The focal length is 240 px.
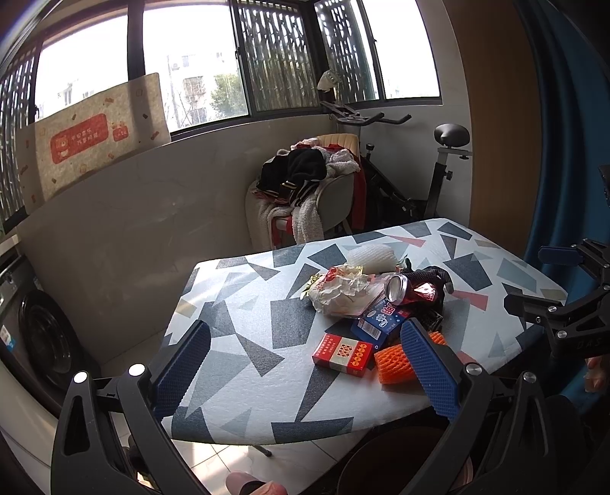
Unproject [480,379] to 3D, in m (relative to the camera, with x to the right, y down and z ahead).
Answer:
(0.064, 0.045, 0.057)

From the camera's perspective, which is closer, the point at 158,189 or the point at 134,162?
the point at 134,162

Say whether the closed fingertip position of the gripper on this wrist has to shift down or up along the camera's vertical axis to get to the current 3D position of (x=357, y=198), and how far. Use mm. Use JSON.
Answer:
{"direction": "up", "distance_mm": 330}

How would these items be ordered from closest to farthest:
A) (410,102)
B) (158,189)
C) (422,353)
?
1. (422,353)
2. (158,189)
3. (410,102)

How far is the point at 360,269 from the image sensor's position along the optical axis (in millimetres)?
468

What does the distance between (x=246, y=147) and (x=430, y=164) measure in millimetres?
1156

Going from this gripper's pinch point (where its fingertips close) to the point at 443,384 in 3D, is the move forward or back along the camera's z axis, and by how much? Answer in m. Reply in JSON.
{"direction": "back", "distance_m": 0.063}

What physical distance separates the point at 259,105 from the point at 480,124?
1404 millimetres

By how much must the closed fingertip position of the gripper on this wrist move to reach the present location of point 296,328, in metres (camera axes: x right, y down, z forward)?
(-0.014, 0.116, 0.325)

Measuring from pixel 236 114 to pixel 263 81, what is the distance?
1.179 feet

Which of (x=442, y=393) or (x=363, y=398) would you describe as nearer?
(x=442, y=393)

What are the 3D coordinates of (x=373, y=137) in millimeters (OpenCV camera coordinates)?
(510, -845, 1507)

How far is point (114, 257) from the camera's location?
95.4cm

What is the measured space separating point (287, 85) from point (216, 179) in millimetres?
1012

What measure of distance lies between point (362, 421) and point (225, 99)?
1.722 m

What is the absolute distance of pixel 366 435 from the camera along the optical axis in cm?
59.1

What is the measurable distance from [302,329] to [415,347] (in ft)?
1.219

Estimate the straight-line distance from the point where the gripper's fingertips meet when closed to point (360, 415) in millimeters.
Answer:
258

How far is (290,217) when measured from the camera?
1160mm

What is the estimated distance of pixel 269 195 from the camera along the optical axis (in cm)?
124.8

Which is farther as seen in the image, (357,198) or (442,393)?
(357,198)

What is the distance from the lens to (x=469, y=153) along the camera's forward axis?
0.881 meters

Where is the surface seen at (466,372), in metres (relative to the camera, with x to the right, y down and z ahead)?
(0.060, 0.044, 0.062)

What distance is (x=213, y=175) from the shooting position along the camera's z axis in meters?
1.214

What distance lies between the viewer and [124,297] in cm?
103.9

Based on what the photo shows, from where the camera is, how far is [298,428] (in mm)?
270

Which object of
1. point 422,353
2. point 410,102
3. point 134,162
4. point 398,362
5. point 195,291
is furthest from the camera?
point 410,102
